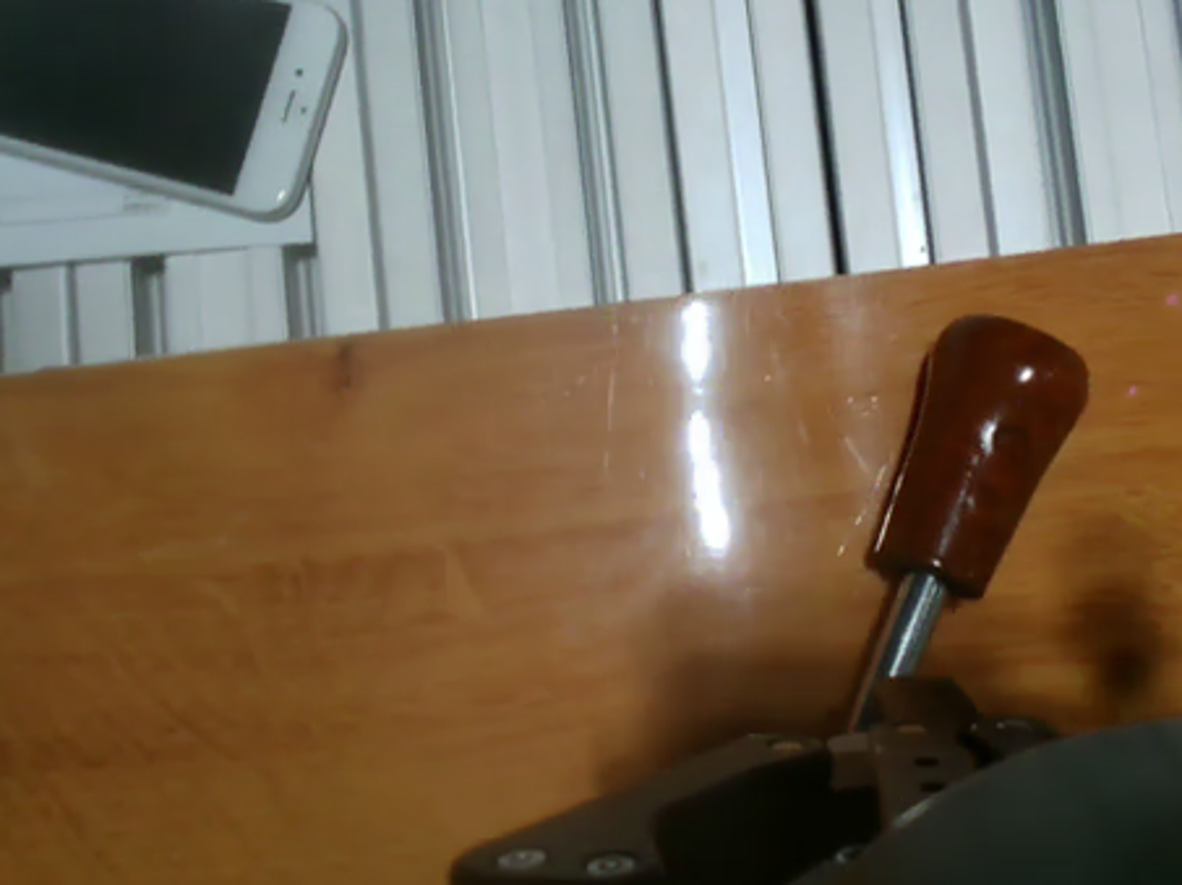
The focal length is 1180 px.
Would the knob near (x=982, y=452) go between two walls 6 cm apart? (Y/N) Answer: Y
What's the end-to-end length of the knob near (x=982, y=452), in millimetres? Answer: I'd guess 69 mm.
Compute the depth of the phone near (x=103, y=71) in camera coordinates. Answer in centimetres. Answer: 34.9 cm or so.
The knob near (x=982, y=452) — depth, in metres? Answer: Looks like 0.303 m.
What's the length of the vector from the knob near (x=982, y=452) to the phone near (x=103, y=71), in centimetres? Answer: Roughly 27.6 cm.
